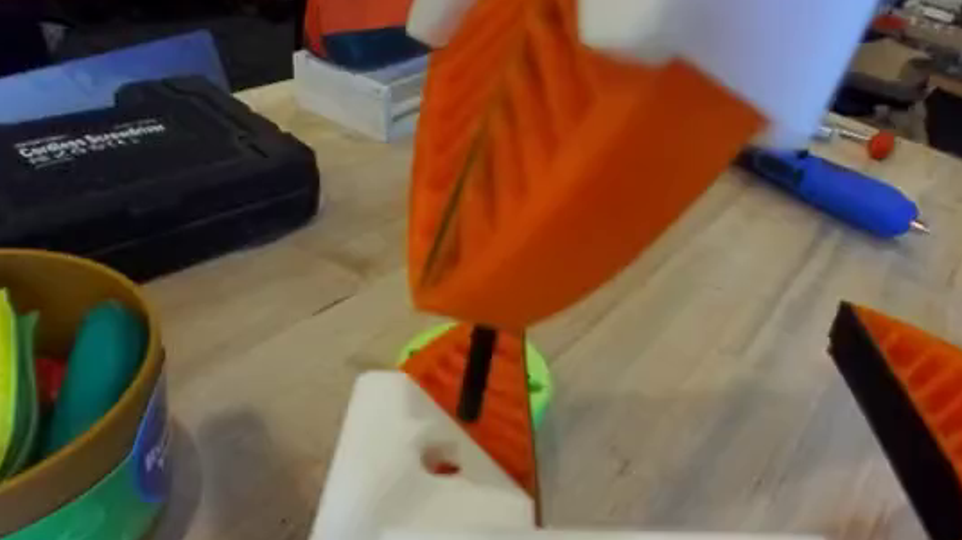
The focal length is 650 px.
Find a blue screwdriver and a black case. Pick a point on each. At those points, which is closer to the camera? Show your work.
Blue screwdriver: pixel (831, 187), depth ~ 61.3 cm
Black case: pixel (149, 183), depth ~ 39.3 cm
Depths: 39.3 < 61.3
Closer to the camera: black case
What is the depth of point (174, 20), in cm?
283.3
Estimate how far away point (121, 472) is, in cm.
23.0
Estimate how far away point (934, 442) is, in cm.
10.1
